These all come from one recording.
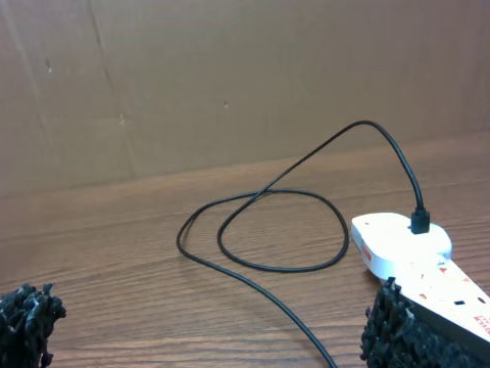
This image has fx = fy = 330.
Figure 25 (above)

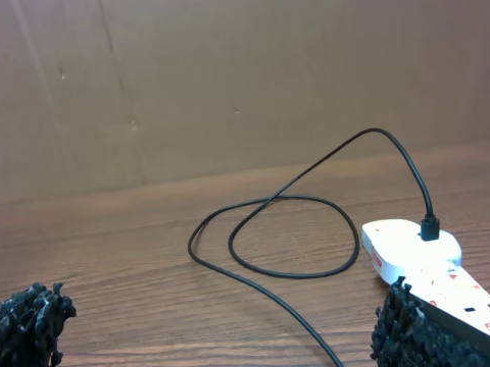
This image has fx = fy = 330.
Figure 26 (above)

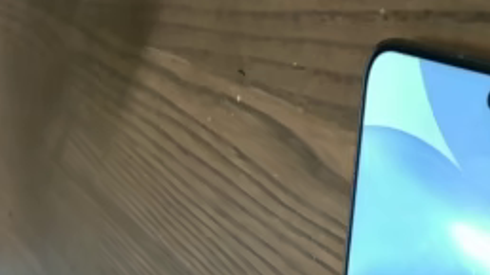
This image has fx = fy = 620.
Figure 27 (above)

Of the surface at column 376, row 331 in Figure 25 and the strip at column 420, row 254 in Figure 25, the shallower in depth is the surface at column 376, row 331 in Figure 25.
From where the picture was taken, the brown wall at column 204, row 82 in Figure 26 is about 57.4 cm away.
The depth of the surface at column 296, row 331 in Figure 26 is 30.0 cm.
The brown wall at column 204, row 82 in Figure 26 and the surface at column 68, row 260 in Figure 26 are 35.6 cm apart.
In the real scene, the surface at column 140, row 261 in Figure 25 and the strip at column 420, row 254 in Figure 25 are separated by 29.8 cm, point to point.
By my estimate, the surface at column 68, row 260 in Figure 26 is 44.1 cm from the camera.
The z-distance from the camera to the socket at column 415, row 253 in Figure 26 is 29.9 cm.
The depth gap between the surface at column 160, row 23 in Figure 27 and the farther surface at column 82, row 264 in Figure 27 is 10.9 cm.
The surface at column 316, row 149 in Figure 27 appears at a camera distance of 15.3 cm.
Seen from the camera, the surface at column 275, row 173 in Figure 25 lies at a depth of 57.5 cm.
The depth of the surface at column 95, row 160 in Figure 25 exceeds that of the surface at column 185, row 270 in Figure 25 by 23.4 cm.
